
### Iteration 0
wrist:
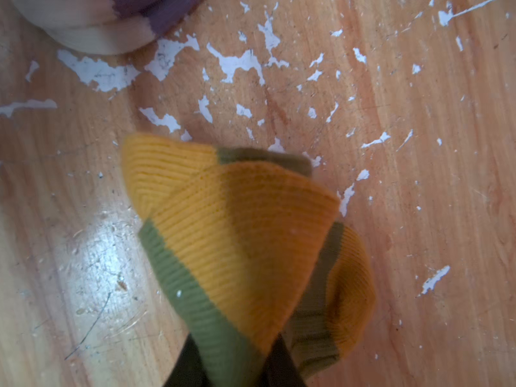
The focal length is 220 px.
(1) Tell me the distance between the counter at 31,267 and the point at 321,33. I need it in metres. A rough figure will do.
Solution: 0.20m
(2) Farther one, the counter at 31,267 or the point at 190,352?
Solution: the counter at 31,267

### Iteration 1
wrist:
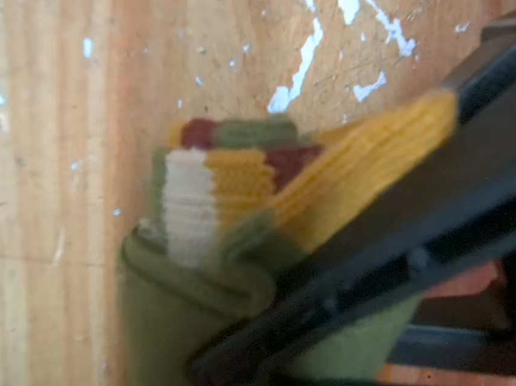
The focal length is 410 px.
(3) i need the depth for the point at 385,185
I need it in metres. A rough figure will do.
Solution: 0.06m
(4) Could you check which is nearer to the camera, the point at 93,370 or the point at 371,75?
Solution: the point at 93,370
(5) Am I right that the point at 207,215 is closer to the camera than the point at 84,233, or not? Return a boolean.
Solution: true
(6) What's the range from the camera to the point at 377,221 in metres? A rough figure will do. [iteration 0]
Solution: 0.15m
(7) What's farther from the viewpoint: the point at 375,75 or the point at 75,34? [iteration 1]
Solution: the point at 375,75
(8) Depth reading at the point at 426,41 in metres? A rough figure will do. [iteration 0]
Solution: 0.16m
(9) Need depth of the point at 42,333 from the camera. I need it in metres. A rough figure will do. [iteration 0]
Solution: 0.10m
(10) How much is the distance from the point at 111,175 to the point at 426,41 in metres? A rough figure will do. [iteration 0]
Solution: 0.22m
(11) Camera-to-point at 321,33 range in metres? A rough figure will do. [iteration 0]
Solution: 0.14m
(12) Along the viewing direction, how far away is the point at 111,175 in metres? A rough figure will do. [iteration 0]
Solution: 0.10m
